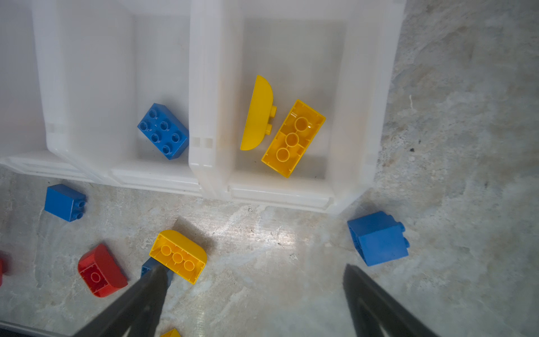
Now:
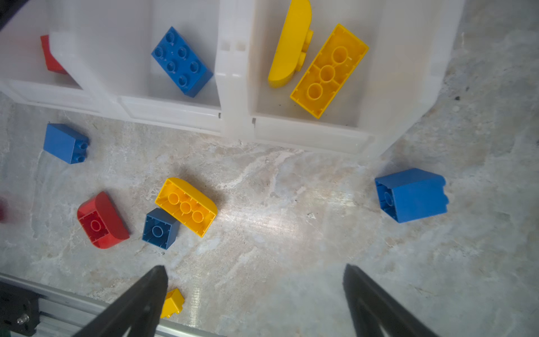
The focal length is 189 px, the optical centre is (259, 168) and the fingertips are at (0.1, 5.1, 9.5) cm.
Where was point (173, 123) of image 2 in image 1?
[159, 187]
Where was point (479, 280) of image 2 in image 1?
[449, 308]
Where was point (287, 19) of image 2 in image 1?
[253, 98]
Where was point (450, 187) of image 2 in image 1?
[414, 226]
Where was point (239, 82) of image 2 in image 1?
[210, 169]
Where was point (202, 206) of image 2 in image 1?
[192, 256]
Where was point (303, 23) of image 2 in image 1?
[266, 101]
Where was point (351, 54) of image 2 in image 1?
[311, 123]
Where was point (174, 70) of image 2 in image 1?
[158, 140]
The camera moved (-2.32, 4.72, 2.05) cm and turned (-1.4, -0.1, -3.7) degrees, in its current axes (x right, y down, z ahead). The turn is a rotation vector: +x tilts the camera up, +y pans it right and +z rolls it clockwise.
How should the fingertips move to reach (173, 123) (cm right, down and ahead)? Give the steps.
Match in image 1: (159, 187)
Lens distortion: small, but non-square pixels can throw off triangulation
Depth ≈ 17.6 cm
Right of the camera ≈ -8.0 cm
Down from the camera ≈ -3.9 cm
From the fingertips = (right, down, depth) − fingertips = (-8.0, -3.9, 17.6) − (0.1, 5.1, 9.5) = (-8.1, -9.0, 8.1) cm
Between the fingers? no
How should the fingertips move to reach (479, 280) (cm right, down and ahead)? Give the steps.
Match in image 1: (449, 308)
Lens distortion: small
Corrected for the turn = (449, 308) rotated by (1.4, 0.1, 3.7) degrees = (437, 313)
Disparity in x = 437 − 479 = -42 px
Pixels from centre = 437 − 259 = 178 px
Depth = (focal length × move right − pixels from centre × move ahead) ÷ disparity = (189 × (-2.32) − 178 × 2.05) ÷ (-42) = (-438.48 − 364.9) ÷ (-42) = -803.38 ÷ (-42) = 19.1 cm
Right of the camera ≈ 22.3 cm
Down from the camera ≈ 10.6 cm
From the fingertips = (right, down, depth) − fingertips = (22.3, 10.6, 19.1) − (0.1, 5.1, 9.5) = (22.2, 5.5, 9.6) cm
Between the fingers? no
